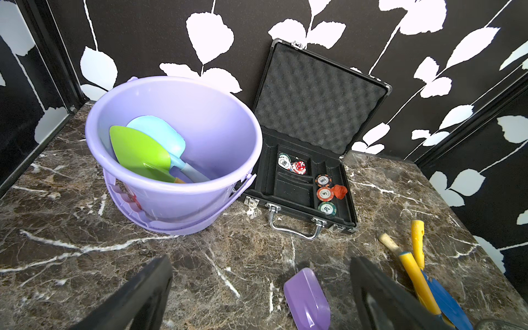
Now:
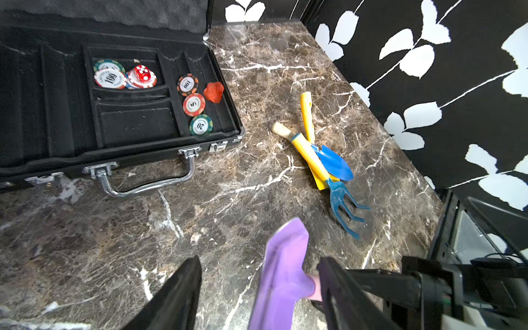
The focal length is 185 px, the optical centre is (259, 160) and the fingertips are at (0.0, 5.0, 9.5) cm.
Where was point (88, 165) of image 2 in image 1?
[269, 202]
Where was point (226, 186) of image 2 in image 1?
[334, 261]
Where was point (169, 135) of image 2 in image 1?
[307, 205]
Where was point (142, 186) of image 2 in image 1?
[285, 228]
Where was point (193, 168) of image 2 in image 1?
[317, 234]
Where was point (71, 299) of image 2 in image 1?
[236, 272]
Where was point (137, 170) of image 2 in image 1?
[283, 218]
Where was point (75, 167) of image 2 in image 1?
[264, 200]
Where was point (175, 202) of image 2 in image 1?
[299, 251]
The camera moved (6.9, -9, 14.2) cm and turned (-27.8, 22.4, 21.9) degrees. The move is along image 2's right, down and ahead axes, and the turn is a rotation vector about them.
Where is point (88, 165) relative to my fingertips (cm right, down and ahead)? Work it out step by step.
In image 1: (269, 202)
Lens distortion: small
With the camera's turn undone = (269, 202) rotated by (27.8, -22.4, -21.9) degrees = (192, 119)
Disparity in x = 192 − 88 = 104 px
Pixels from centre = 192 − 259 = -67 px
Depth = (focal length × move right − pixels from centre × move ahead) / disparity = (185 × 6.9 − (-67) × 14.2) / 104 = (1276.5 − (-951.4)) / 104 = 2227.9 / 104 = 21.4 cm
Right of the camera = (x − centre x) × depth / focal length = (88 − 259) × 21.4 / 185 = -19.8 cm
Down from the camera = (y − centre y) × depth / focal length = (165 − 160) × 21.4 / 185 = 0.6 cm
Offset = (right, down, depth) − fingertips = (-19.8, 0.6, 21.4) − (0.0, 5.0, 9.5) = (-19.8, -4.4, 11.9) cm
Is that point where the fingertips would close? no
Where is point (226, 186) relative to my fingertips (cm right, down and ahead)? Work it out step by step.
In image 1: (334, 261)
Lens distortion: small, but non-square pixels can throw off triangulation
Estimated depth ≈ 30.7 cm
Right of the camera ≈ -5.5 cm
Down from the camera ≈ 4.0 cm
Offset = (right, down, depth) − fingertips = (-5.5, 4.0, 30.7) − (0.0, 5.0, 9.5) = (-5.5, -1.0, 21.2) cm
Is that point where the fingertips would close? no
